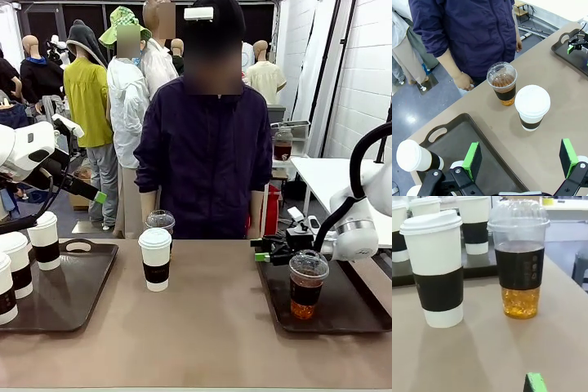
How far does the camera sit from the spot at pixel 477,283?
56.2 centimetres
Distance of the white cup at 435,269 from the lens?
35.7 centimetres
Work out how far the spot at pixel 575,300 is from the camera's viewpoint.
46.9 centimetres
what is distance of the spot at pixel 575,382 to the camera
28.4 centimetres
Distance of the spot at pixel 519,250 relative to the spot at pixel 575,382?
18.7 centimetres
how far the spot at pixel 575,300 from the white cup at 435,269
25.9 centimetres
